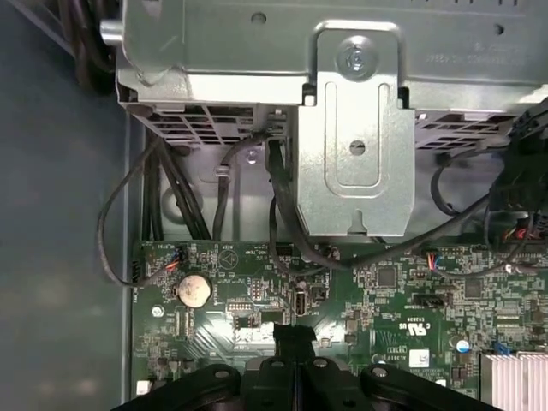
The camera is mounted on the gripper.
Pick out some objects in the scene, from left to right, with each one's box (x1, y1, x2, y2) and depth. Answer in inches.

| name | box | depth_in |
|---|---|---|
| black cable | [57, 0, 76, 51] | 4.8 |
| green circuit board | [132, 241, 548, 397] | 8.7 |
| black cable | [141, 137, 153, 241] | 9.0 |
| black cable | [148, 152, 164, 241] | 9.0 |
| black cable | [158, 138, 202, 240] | 8.8 |
| black cable | [159, 142, 211, 241] | 8.8 |
| black cable | [212, 132, 270, 241] | 7.4 |
| silver metal bracket | [215, 165, 230, 179] | 9.0 |
| black cable | [267, 140, 489, 269] | 5.7 |
| black cable | [268, 198, 325, 277] | 8.5 |
| silver metal bracket | [295, 21, 414, 236] | 5.4 |
| black cable | [431, 147, 506, 217] | 8.3 |
| black cable | [432, 213, 534, 280] | 8.6 |
| silver heat sink | [481, 353, 548, 411] | 8.4 |
| black cable | [483, 205, 492, 251] | 8.4 |

